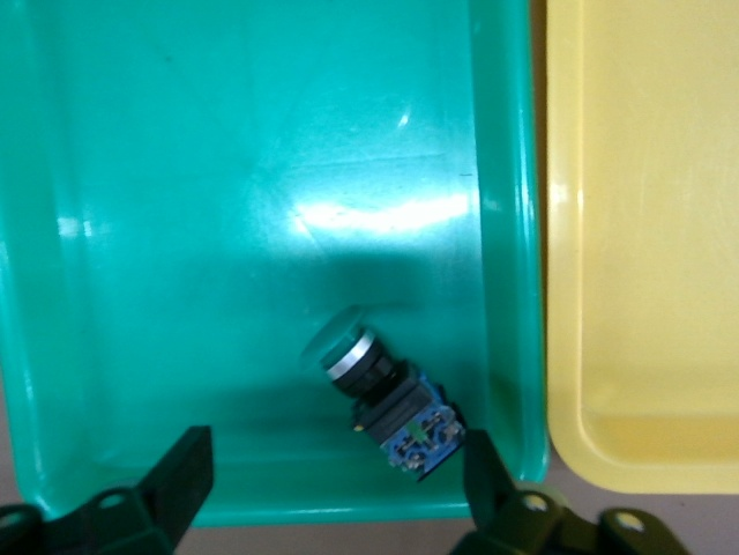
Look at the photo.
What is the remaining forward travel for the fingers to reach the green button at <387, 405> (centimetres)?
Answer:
Approximately 3.2 cm.
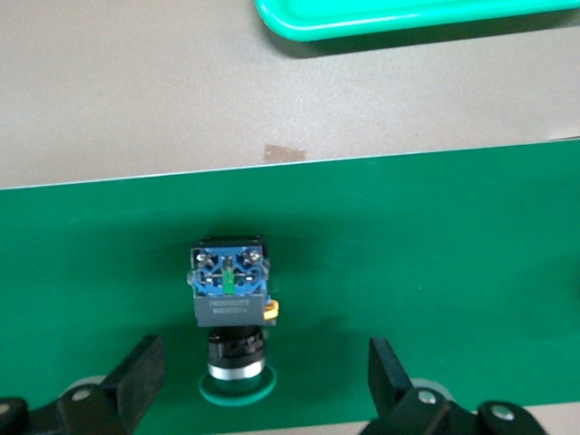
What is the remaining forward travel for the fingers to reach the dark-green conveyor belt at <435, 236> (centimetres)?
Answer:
Approximately 2.7 cm.
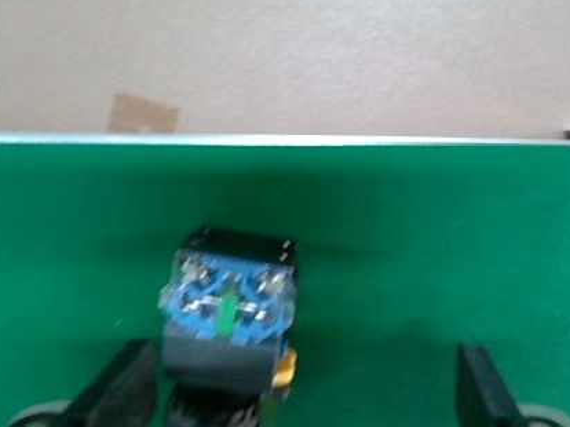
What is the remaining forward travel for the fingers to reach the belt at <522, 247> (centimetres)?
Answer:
Approximately 1.3 cm.
